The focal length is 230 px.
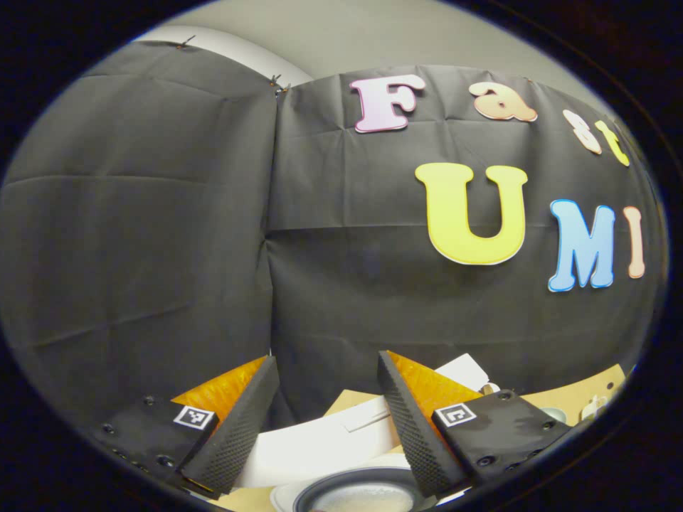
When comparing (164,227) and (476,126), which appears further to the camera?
(476,126)

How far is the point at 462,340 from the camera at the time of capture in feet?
1.96

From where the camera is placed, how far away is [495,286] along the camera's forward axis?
1.810 ft

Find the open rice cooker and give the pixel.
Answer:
(358, 490)

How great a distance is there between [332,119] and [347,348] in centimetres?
99.0

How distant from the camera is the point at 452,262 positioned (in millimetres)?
596

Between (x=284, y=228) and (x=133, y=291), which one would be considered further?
(x=284, y=228)

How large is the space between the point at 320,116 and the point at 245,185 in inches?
18.41

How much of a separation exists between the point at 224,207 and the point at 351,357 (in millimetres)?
720

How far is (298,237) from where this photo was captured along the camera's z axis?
0.78 meters

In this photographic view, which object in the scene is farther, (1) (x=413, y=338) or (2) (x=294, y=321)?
(2) (x=294, y=321)

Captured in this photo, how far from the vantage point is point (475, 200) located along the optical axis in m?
0.57

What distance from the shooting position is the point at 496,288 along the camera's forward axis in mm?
550

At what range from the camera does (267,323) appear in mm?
810

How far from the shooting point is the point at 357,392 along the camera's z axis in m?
0.66

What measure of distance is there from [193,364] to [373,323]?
1.947 feet

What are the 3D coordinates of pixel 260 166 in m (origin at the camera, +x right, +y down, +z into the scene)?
(-0.314, -0.408, 0.796)

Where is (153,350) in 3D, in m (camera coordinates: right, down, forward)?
(-0.504, 0.294, 0.405)
